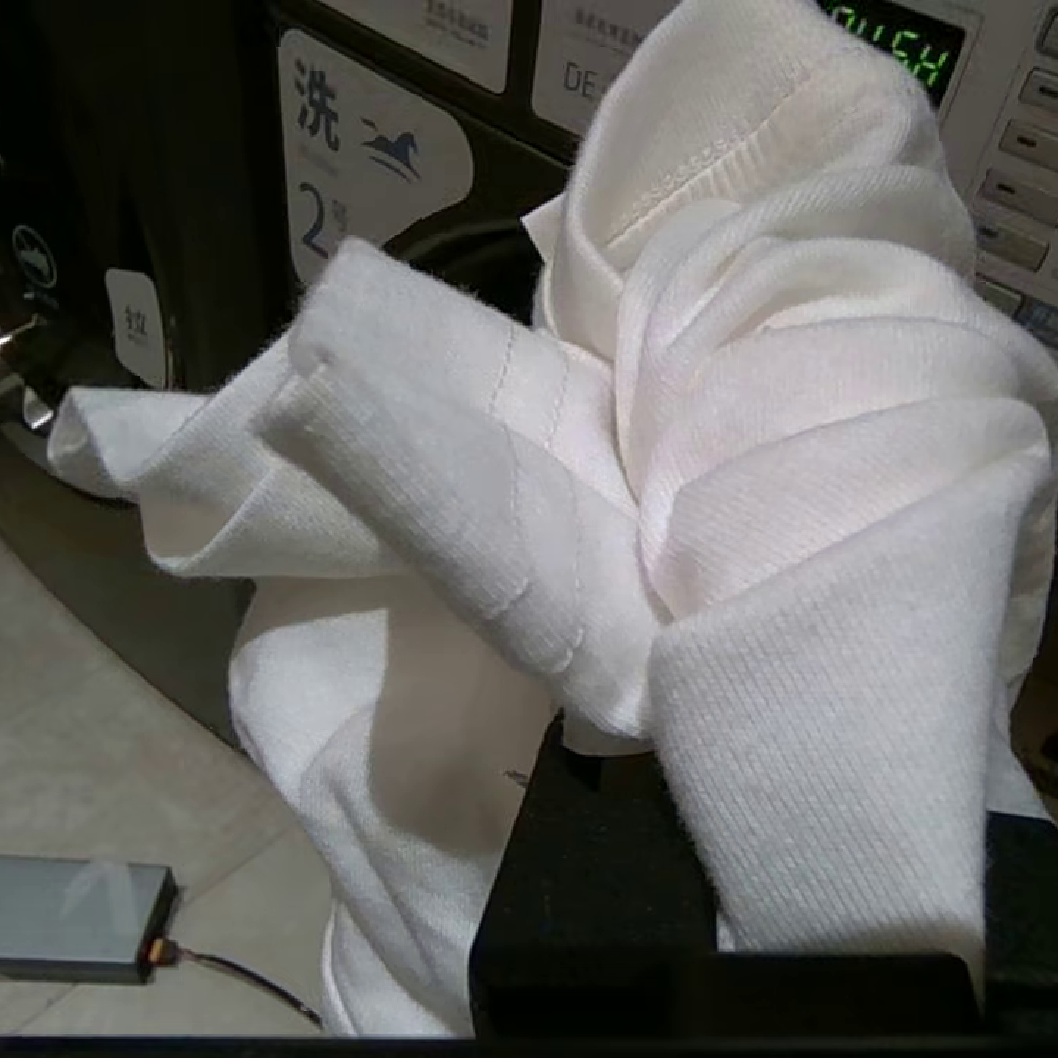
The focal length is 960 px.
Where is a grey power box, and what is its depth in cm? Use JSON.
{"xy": [19, 916], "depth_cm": 88.3}
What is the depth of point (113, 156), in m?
0.64
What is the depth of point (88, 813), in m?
1.02
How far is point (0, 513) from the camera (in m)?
1.19
